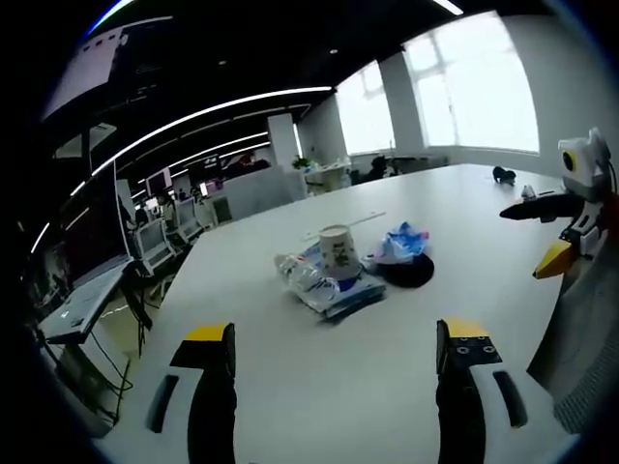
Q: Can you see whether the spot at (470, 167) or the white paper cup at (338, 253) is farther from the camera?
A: spot at (470, 167)
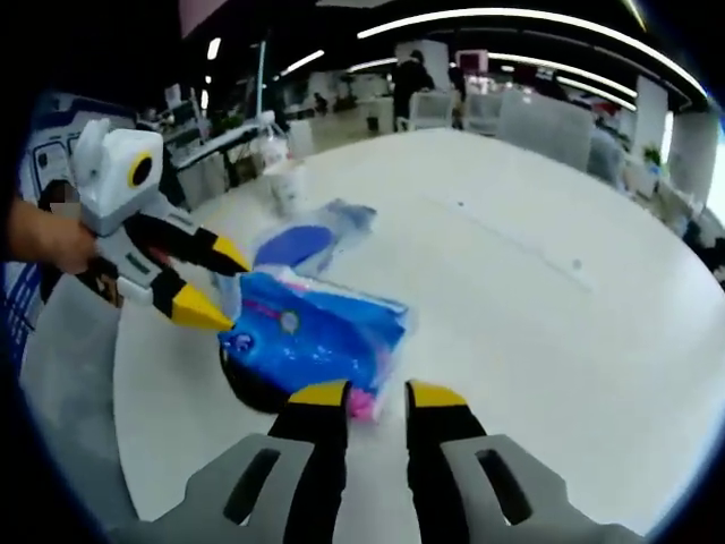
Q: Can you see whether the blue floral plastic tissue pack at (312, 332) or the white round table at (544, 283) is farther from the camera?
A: white round table
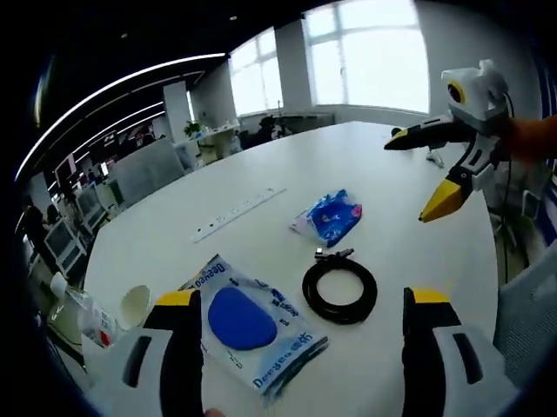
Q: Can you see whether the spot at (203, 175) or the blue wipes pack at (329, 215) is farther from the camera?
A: spot at (203, 175)
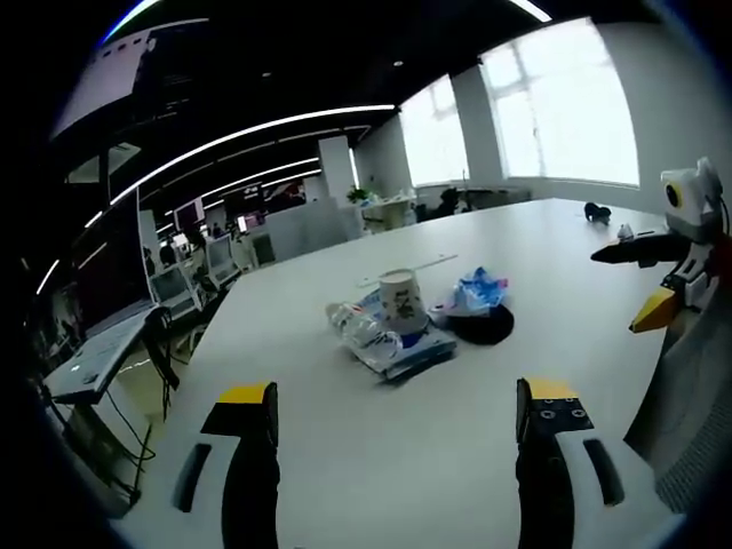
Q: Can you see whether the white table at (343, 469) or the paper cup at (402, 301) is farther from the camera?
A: paper cup
